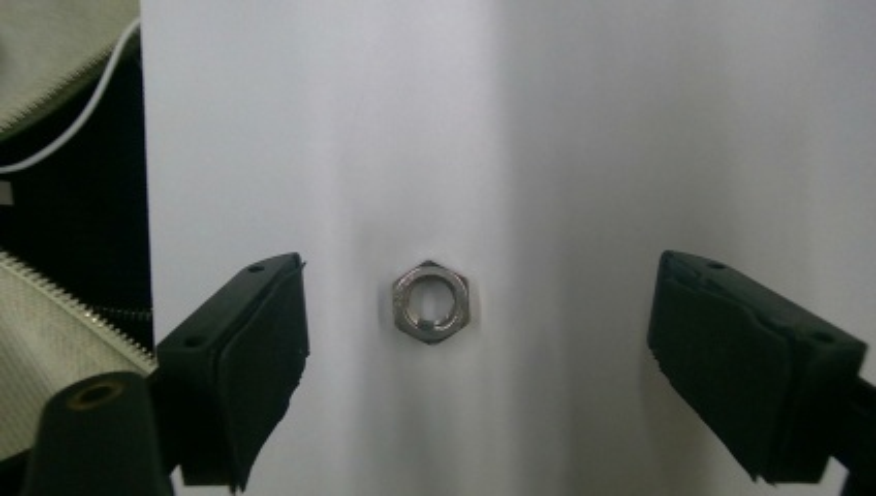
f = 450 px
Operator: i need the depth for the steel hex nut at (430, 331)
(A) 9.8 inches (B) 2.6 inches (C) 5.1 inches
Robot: C
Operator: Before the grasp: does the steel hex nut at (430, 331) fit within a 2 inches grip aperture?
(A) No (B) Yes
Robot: B
